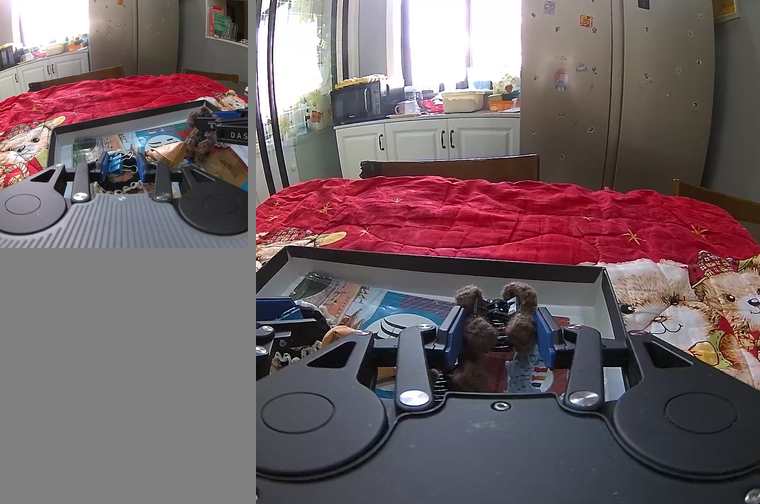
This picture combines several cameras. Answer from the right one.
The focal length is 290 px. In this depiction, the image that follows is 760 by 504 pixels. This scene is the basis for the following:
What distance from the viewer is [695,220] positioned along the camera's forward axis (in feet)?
1.246

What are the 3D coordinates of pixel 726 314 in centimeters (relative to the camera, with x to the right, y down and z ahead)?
(21.3, 6.2, 21.7)

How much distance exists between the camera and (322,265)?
24.8 centimetres

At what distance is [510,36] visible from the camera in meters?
1.591

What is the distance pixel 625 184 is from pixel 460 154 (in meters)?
0.968

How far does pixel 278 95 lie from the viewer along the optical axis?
1175mm

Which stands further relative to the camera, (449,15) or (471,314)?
(449,15)

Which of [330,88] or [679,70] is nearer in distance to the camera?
[679,70]

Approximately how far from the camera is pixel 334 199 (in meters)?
0.430

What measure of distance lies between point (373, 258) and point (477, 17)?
2.129m

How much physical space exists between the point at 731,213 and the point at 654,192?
0.267m

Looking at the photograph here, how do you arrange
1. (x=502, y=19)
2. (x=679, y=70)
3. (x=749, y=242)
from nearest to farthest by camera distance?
(x=749, y=242) → (x=679, y=70) → (x=502, y=19)

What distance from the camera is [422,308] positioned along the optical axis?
22.6 cm

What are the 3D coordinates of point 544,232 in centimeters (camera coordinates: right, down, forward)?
(4.5, -2.4, 35.4)

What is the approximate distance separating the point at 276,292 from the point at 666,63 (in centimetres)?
144.1

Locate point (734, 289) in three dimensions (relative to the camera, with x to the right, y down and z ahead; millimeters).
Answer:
(247, 43, 242)

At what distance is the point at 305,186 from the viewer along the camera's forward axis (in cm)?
49.9

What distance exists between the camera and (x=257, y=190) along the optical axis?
1.820 m

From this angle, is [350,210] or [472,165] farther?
[472,165]

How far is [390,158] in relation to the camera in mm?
1728

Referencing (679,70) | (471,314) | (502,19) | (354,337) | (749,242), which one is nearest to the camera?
(354,337)

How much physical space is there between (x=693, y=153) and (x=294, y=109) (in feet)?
7.917

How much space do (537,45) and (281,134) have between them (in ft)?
5.371
